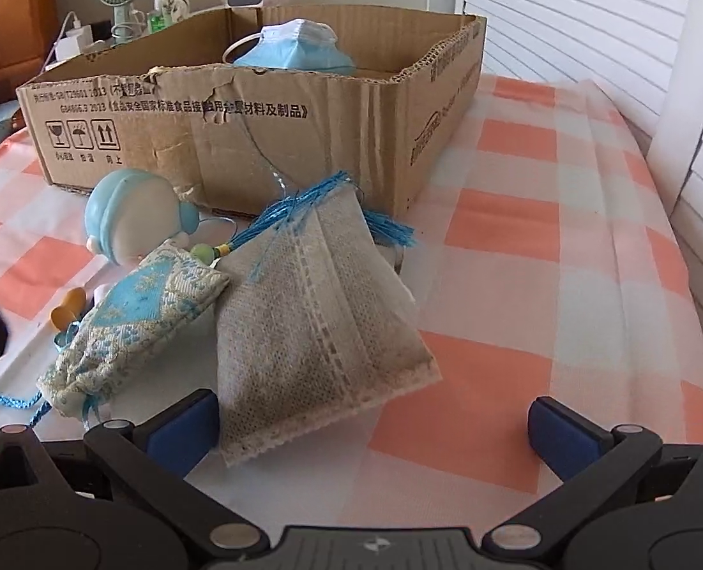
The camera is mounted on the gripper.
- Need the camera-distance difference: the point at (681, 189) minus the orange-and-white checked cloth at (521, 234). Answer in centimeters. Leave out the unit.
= 6.5
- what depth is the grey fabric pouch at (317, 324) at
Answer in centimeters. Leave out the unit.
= 13.4
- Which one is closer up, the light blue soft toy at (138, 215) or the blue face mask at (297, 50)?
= light blue soft toy
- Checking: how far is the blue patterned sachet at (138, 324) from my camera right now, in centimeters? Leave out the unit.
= 14.6
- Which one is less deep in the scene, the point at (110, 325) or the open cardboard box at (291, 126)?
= point at (110, 325)
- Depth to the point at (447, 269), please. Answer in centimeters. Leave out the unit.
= 20.7
